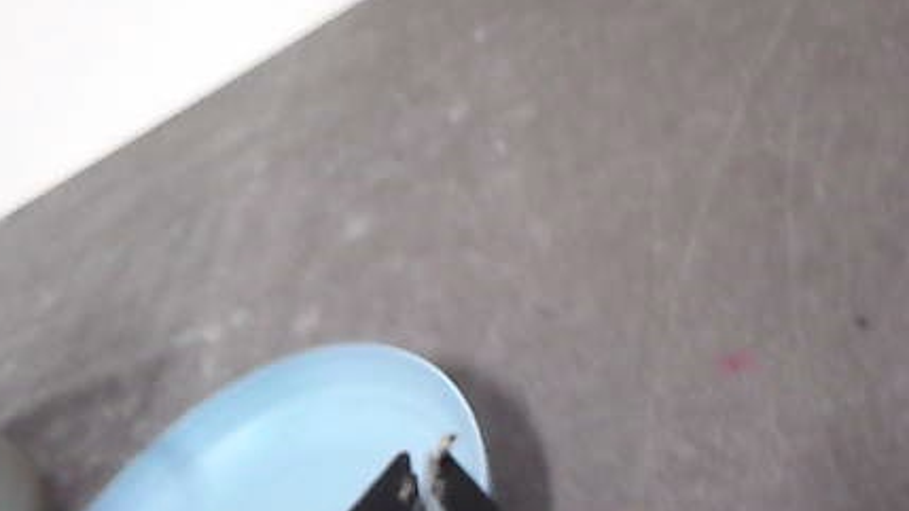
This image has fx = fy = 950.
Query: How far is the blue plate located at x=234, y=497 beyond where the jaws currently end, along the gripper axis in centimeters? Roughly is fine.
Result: ~21 centimeters
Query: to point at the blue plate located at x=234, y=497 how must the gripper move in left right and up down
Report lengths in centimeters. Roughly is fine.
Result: Left 7 centimeters; down 14 centimeters
